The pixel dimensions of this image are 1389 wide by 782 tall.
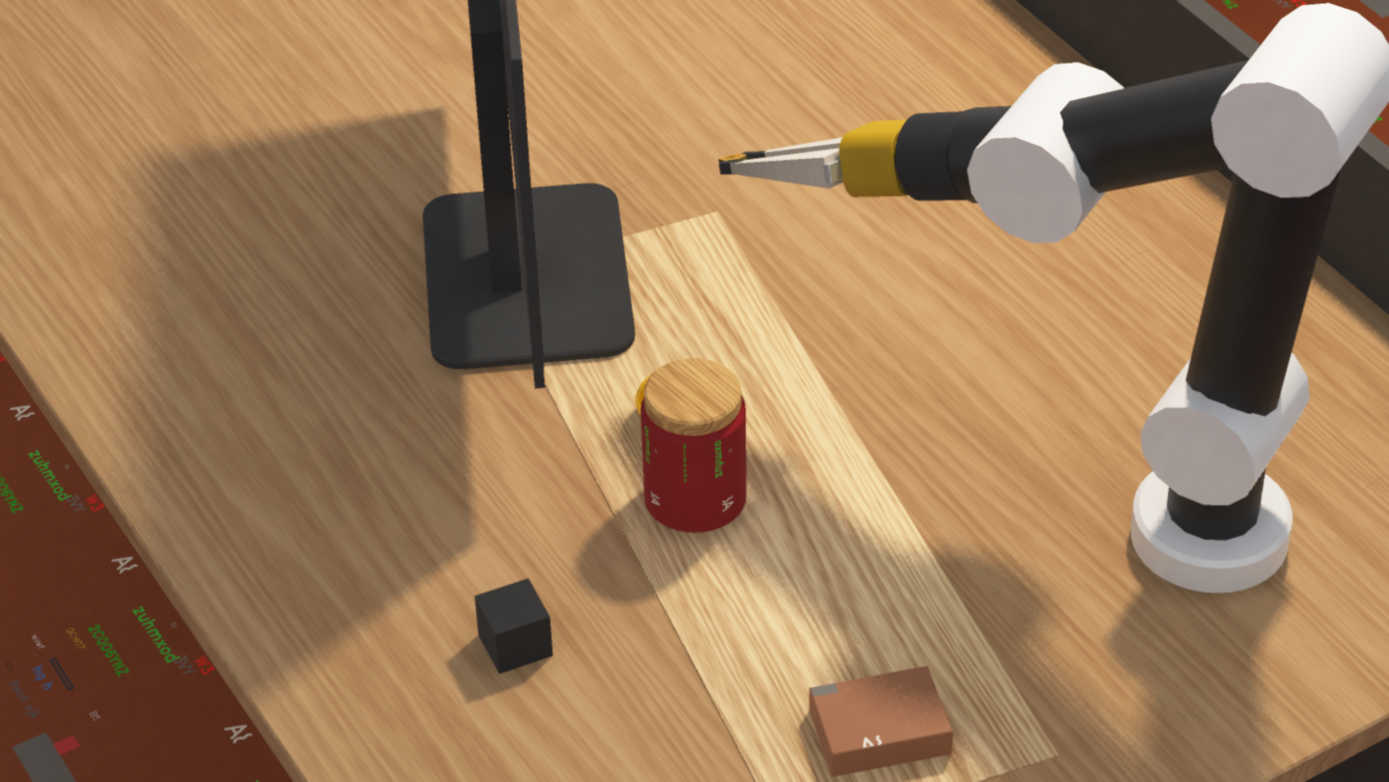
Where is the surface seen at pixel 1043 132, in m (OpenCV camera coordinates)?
(0.247, -0.183, 2.221)

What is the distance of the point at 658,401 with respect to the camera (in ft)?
7.78

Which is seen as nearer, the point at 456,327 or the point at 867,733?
the point at 867,733

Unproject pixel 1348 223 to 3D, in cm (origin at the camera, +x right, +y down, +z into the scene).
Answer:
(54.5, -13.9, 260.8)

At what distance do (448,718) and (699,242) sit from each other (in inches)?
22.24

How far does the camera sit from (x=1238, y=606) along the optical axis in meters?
2.37

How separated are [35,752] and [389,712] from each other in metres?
0.91

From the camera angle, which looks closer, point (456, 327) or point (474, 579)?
point (474, 579)

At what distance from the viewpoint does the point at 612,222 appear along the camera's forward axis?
2.70m

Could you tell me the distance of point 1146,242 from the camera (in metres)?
2.68

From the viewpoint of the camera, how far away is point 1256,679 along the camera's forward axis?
231.8 centimetres

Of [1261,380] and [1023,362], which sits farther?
[1023,362]

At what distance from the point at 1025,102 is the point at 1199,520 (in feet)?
1.16

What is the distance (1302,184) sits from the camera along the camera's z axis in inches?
82.37

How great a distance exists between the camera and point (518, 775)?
2.26m

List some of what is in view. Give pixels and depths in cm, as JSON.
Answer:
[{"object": "cube", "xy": [514, 625], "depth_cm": 231.3}, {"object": "box", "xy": [880, 720], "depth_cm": 225.9}]

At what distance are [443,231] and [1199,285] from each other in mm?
646

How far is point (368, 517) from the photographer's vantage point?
2.46 m
